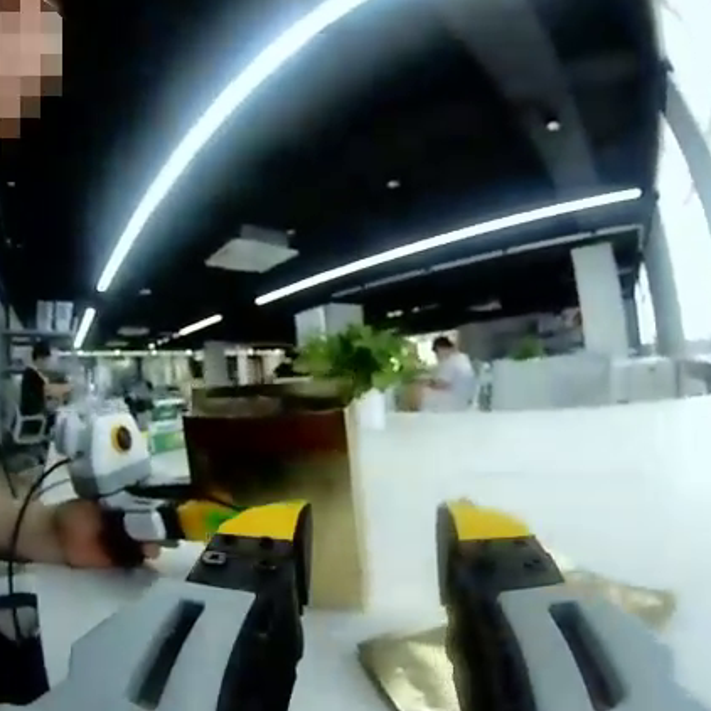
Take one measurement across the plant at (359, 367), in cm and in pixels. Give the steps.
Real span ≈ 19.2 cm
Edges: (346, 329), (367, 391)
Apparent span = √((367 − 346)² + (391 − 329)²) = 65 px
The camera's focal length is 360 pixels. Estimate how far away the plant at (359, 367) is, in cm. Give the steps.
Distance from the camera = focal length × real span ÷ apparent span = 360 × 19.2 ÷ 65 = 106.3 cm
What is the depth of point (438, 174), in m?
3.27
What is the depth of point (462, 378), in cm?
303.7
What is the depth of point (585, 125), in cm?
244.5
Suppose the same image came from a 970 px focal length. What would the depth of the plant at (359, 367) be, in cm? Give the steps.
Distance from the camera = focal length × real span ÷ apparent span = 970 × 19.2 ÷ 65 = 286.5 cm
